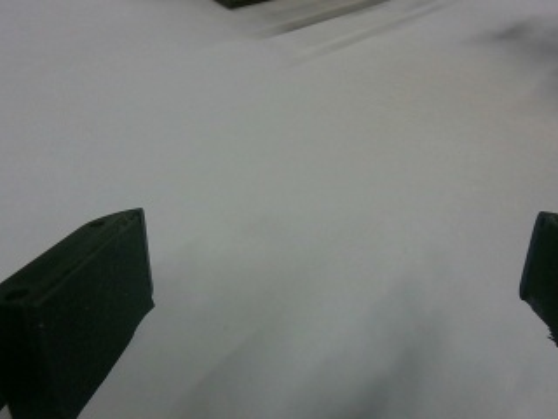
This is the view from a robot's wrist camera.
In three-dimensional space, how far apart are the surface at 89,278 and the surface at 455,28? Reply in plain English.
About 38.9 centimetres apart.
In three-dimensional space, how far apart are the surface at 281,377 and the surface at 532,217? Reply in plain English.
About 15.4 centimetres apart.
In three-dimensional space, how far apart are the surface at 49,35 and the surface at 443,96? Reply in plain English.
About 26.6 centimetres apart.
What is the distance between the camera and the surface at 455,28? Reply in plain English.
Maybe 34.7 centimetres.
